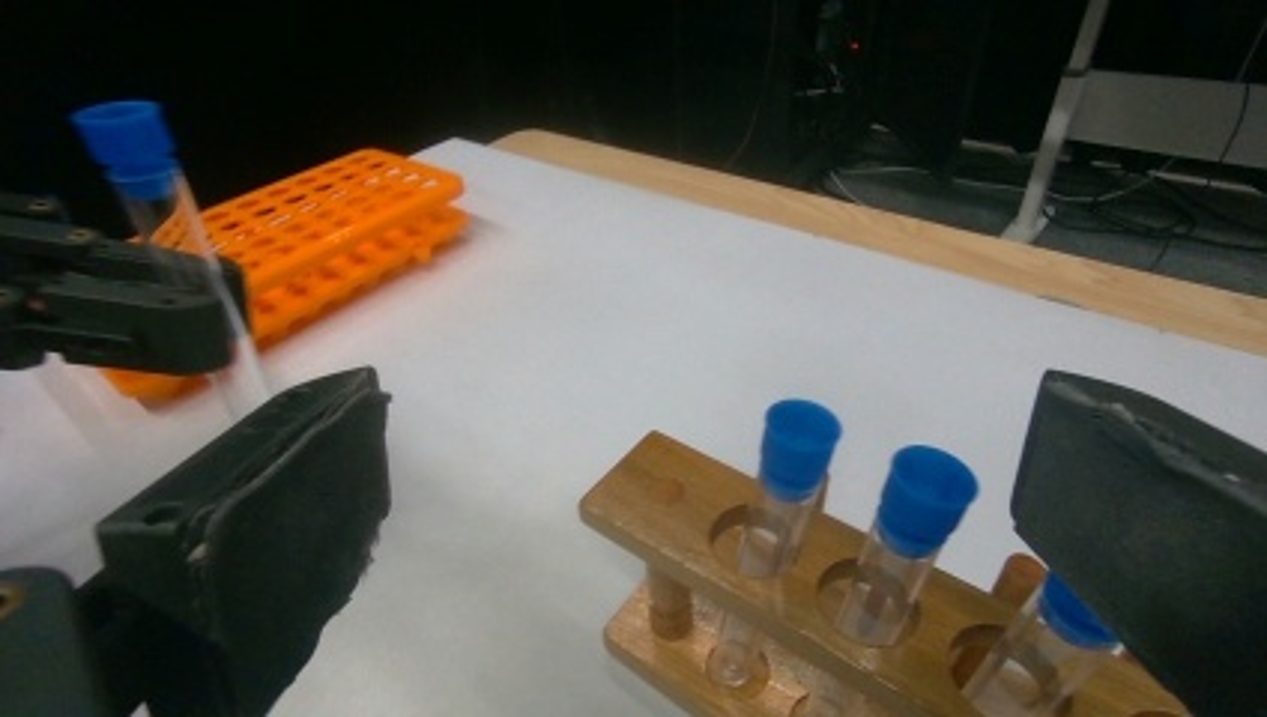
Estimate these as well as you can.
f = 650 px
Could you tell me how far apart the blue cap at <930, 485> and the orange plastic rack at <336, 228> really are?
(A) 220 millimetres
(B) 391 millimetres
(B) 391 millimetres
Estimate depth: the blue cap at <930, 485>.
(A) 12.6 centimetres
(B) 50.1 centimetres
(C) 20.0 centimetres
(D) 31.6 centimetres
(A) 12.6 centimetres
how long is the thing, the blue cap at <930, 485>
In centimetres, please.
2.2 centimetres.
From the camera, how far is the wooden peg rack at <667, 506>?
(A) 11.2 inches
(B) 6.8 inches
(B) 6.8 inches
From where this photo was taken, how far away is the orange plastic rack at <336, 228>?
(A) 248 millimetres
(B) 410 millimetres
(B) 410 millimetres
